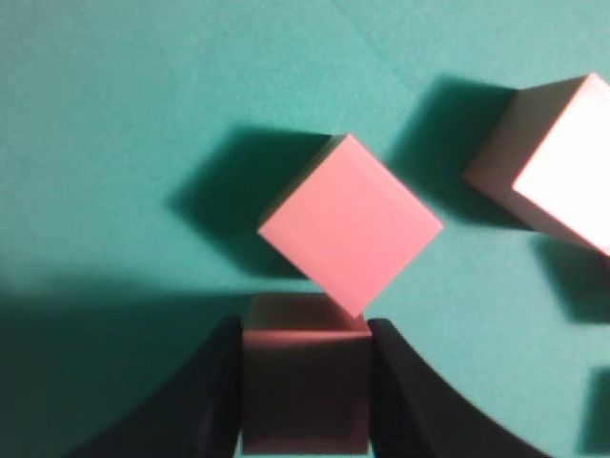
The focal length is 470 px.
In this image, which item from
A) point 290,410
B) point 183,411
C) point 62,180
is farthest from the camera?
point 62,180

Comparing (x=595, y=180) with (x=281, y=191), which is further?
(x=281, y=191)

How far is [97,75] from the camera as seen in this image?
0.128m

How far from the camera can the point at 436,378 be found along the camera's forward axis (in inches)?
3.44

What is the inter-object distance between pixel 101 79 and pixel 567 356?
16.0 centimetres

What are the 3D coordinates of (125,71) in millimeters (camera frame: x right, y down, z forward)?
(-49, -38, 128)

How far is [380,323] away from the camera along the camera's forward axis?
4.37 inches

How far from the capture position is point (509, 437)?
0.070 metres

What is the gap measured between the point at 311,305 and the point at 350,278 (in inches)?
0.85

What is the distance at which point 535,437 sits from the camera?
0.151 metres

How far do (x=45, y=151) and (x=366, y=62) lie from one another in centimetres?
9.2

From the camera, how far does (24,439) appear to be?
5.43 inches

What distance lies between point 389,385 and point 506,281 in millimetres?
68

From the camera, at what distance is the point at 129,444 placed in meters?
0.067

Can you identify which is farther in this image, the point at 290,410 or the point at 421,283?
the point at 421,283

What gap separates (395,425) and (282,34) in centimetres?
10.0

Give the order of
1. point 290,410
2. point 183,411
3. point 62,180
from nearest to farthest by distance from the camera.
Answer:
point 183,411 < point 290,410 < point 62,180

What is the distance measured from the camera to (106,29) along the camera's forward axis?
126 millimetres

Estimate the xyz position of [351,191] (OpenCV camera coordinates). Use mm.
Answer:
(10, -5, 105)

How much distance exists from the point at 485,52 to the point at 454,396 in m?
0.096

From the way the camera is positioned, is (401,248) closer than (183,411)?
No

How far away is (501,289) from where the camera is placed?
143mm

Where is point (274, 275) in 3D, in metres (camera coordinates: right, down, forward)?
(-0.009, 0.019, 0.136)
